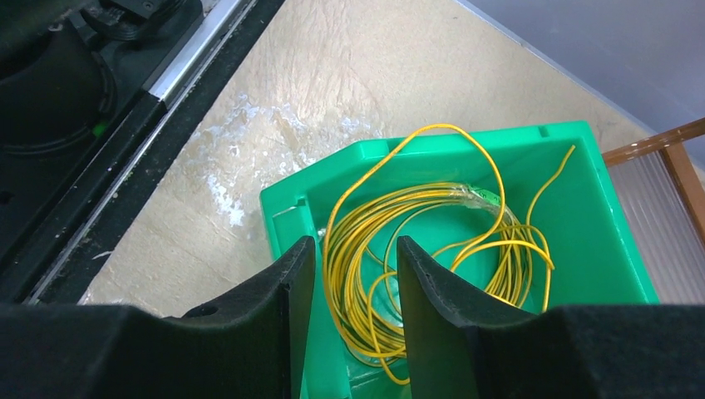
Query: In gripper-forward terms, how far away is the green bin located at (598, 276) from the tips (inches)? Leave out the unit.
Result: 0.5
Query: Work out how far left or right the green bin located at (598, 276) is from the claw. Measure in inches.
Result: 5.3 right
